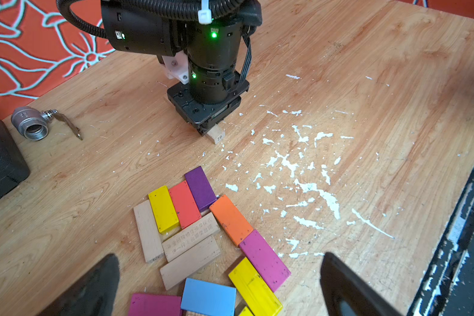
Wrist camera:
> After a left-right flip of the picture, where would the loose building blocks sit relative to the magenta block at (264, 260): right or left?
Right.
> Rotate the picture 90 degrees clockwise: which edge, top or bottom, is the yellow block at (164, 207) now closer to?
Top.
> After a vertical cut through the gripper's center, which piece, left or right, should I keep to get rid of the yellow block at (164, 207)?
Right.
